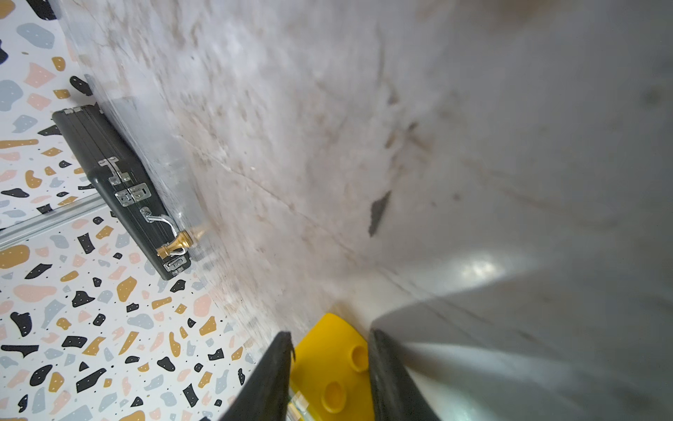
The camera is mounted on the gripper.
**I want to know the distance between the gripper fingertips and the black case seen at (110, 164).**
42.5 centimeters

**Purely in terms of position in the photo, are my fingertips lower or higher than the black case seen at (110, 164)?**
lower

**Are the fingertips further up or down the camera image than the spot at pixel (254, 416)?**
up

